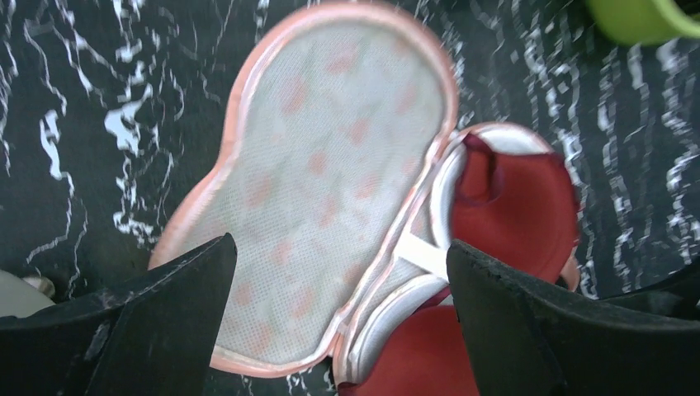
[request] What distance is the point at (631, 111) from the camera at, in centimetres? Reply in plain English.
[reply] The point at (631, 111) is at a depth of 41.5 cm.
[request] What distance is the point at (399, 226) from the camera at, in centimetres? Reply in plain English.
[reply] The point at (399, 226) is at a depth of 32.3 cm.
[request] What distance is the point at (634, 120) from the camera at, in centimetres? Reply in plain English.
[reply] The point at (634, 120) is at a depth of 41.6 cm.
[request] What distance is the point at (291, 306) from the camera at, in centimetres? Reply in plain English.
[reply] The point at (291, 306) is at a depth of 31.6 cm.
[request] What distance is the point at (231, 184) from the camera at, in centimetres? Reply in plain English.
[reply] The point at (231, 184) is at a depth of 26.2 cm.
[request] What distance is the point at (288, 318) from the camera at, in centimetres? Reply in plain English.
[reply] The point at (288, 318) is at a depth of 31.4 cm.
